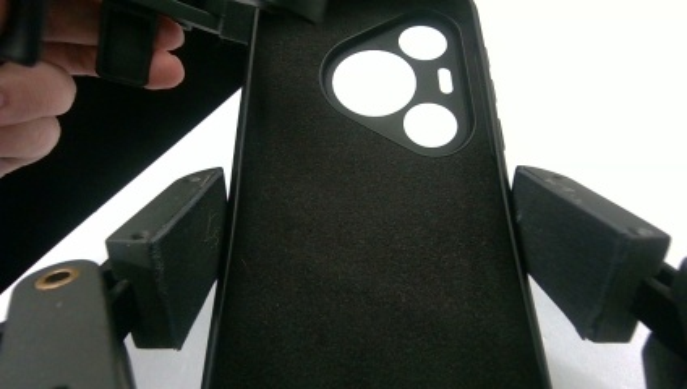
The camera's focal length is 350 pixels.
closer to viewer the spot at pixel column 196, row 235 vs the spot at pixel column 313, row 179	the spot at pixel column 196, row 235
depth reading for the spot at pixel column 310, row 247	10 cm
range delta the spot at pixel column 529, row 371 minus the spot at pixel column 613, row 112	-10 cm
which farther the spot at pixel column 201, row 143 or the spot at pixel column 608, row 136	the spot at pixel column 201, row 143
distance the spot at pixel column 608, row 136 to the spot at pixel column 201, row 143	34 cm
